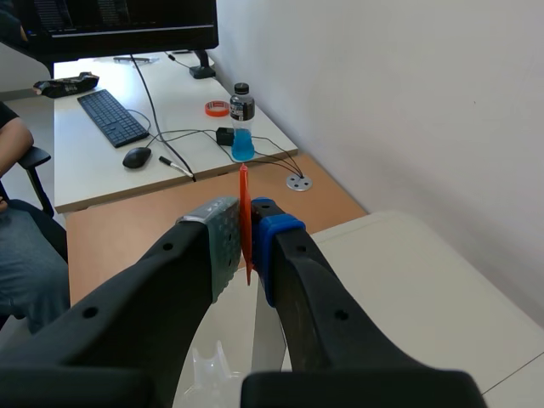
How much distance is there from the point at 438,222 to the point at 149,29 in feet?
3.62

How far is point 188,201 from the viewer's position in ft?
2.89

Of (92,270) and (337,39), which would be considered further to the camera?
(337,39)

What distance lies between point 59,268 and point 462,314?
1.01 meters

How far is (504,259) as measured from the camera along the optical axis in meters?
0.57

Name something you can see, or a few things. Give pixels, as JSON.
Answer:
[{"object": "thin orange handle", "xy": [244, 183]}]

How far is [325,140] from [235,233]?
2.869 feet

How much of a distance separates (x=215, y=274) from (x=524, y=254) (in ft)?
2.00

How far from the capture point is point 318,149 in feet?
3.31

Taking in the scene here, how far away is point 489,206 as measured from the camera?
0.57 metres

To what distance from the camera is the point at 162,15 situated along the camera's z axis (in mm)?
1131

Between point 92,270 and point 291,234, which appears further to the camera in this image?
point 92,270

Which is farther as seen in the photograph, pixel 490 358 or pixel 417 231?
pixel 417 231

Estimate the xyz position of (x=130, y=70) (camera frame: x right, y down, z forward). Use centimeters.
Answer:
(-66.1, -59.7, 148.9)

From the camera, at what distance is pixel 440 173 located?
641 mm

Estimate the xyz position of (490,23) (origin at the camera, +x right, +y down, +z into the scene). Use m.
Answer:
(0.317, -0.266, 0.488)

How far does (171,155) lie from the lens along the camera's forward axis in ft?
3.32

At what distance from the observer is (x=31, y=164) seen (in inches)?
41.39
